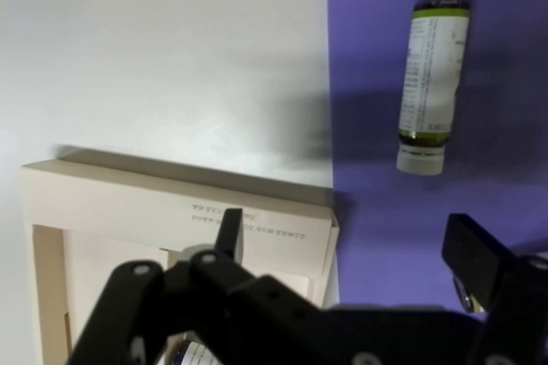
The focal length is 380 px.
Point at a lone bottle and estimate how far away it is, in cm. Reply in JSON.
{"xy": [432, 80], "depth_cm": 16.9}
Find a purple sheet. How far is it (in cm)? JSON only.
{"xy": [386, 242], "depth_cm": 22.0}
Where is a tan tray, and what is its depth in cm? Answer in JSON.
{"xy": [114, 198], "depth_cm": 20.9}
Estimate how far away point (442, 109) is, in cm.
17.3
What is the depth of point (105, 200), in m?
0.211
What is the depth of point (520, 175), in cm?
19.8
